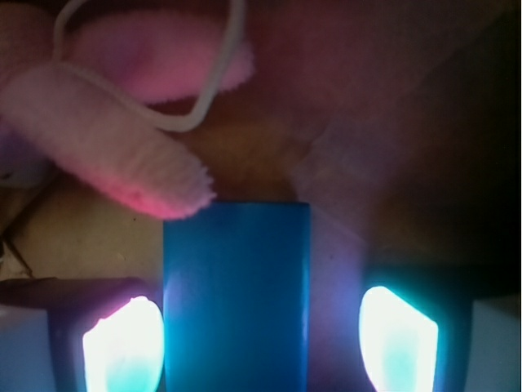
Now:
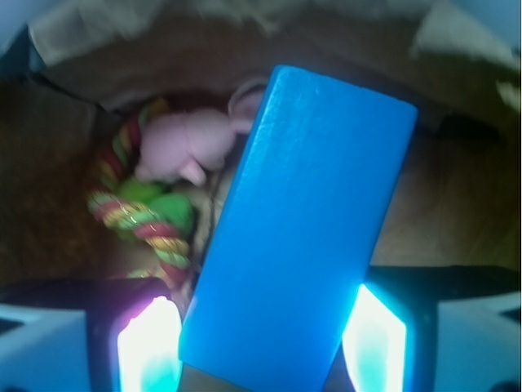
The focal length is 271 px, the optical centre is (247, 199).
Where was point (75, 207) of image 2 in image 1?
out of view
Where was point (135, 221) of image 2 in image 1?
out of view
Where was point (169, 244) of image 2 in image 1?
out of view
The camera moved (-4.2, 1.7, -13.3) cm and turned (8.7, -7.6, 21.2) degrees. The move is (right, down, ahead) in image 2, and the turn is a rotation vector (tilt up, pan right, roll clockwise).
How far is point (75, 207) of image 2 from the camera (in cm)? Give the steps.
Match in image 1: out of view, so can't triangulate
Depth ≈ 19.6 cm
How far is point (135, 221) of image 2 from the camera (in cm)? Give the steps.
Match in image 1: out of view, so can't triangulate
Depth ≈ 14.6 cm
